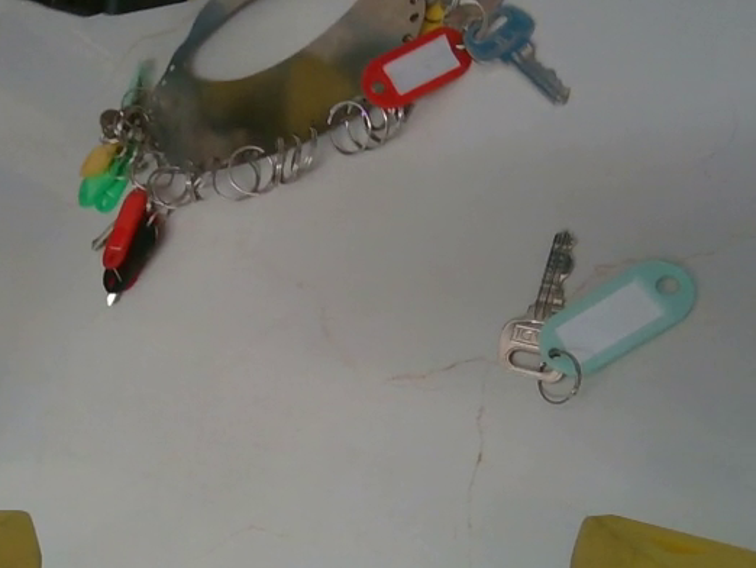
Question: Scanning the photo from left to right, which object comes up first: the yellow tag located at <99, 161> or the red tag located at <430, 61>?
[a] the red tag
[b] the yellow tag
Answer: b

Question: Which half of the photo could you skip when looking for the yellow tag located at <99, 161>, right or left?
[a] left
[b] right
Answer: b

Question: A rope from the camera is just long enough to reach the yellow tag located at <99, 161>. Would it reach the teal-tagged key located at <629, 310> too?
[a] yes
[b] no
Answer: a

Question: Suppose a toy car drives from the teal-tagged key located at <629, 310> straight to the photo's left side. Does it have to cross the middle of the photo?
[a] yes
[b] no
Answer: a

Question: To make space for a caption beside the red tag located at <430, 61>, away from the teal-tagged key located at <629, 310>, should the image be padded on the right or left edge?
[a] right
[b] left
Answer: b

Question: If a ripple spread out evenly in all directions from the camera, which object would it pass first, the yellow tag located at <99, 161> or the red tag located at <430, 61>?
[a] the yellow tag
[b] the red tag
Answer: b

